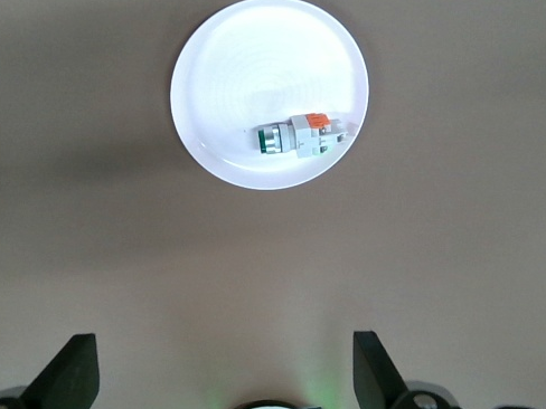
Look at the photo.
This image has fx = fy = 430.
### How far away does point (184, 20) sit from the point where this was shot?
approx. 371 mm

### What is the depth value of point (410, 320)?
approx. 586 mm

### distance camera point (319, 249)
approx. 513 mm

### Measure how much further back point (294, 60) is relative to point (379, 382).
approx. 276 mm

